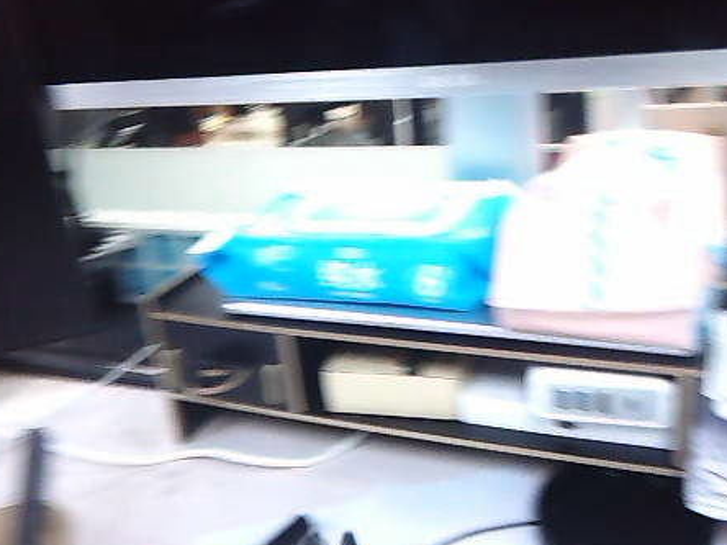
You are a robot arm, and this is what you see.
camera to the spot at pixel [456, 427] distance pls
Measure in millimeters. I'd say 469 mm.
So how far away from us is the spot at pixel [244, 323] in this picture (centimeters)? Around 49.1 cm.
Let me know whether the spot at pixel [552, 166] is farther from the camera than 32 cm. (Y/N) Y
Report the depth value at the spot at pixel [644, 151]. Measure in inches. It's about 18.0 in away.
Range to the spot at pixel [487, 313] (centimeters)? That's 43.9 cm.
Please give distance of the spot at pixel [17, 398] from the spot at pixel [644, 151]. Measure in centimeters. Roughly 54.3 cm.
